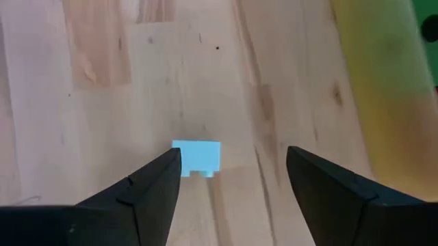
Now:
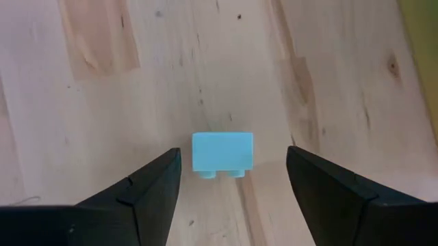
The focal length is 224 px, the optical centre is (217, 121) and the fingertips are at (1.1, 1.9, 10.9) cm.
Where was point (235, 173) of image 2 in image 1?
[205, 174]
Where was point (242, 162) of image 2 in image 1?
[212, 164]
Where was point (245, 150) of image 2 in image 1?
[214, 155]
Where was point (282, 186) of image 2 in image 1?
[248, 188]
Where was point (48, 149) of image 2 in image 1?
[46, 150]
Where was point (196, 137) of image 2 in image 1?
[175, 143]
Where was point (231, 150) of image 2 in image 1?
[203, 153]
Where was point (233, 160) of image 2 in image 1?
[204, 162]
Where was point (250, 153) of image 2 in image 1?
[218, 157]
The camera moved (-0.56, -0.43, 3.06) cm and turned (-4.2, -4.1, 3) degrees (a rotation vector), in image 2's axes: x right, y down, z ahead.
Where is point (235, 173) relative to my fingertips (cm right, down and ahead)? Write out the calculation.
In image 1: (205, 174)
Lens distortion: small
Without the rotation = (205, 174) rotated by (4.2, 4.1, -3) degrees = (223, 157)
Parallax in y = 157 - 173 = -16 px
Pixels from centre = 157 - 121 = 36 px
Depth = (focal length × move down - pixels from centre × move ahead) / parallax = (224 × (-0.43) - 36 × 3.06) / (-16) = (-96.32 - 110.16) / (-16) = -206.48 / (-16) = 12.9 cm
Right of the camera = (x - centre x) × depth / focal length = (235 - 217) × 12.9 / 224 = 1.0 cm
Down from the camera = (y - centre y) × depth / focal length = (173 - 121) × 12.9 / 224 = 3.0 cm
From the fingertips = (right, down, depth) - fingertips = (1.0, 3.0, 12.9) - (1.1, 1.9, 10.9) = (-0.1, 1.1, 2.0) cm
Is that point where the fingertips would close? no
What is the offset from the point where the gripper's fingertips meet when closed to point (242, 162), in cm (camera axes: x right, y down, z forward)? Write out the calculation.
In image 1: (212, 164)
Lens distortion: small
Without the rotation = (212, 164) rotated by (4.2, 4.1, -3) degrees = (230, 147)
Parallax in y = 147 - 162 = -15 px
Pixels from centre = 147 - 121 = 26 px
Depth = (focal length × move down - pixels from centre × move ahead) / parallax = (224 × (-0.43) - 26 × 3.06) / (-15) = (-96.32 - 79.56) / (-15) = -175.88 / (-15) = 11.7 cm
Right of the camera = (x - centre x) × depth / focal length = (242 - 217) × 11.7 / 224 = 1.3 cm
Down from the camera = (y - centre y) × depth / focal length = (162 - 121) × 11.7 / 224 = 2.1 cm
From the fingertips = (right, down, depth) - fingertips = (1.3, 2.1, 11.7) - (1.1, 1.9, 10.9) = (0.2, 0.2, 0.8) cm
Is that point where the fingertips would close? maybe
